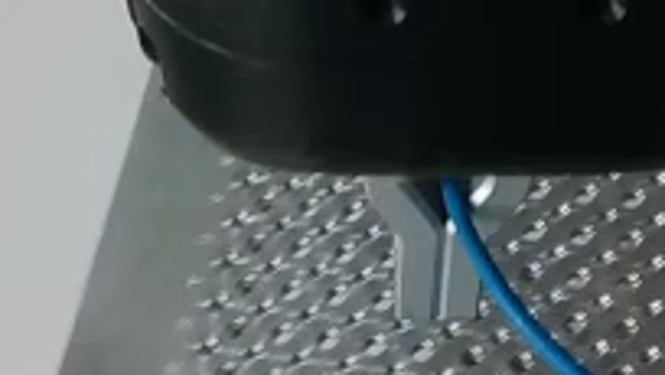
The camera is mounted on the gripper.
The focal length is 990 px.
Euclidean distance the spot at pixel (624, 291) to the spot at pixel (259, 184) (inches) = 6.5
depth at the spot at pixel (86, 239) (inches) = 17.9
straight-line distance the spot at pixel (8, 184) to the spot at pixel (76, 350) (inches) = 3.9
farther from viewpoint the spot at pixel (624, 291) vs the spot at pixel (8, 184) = spot at pixel (8, 184)
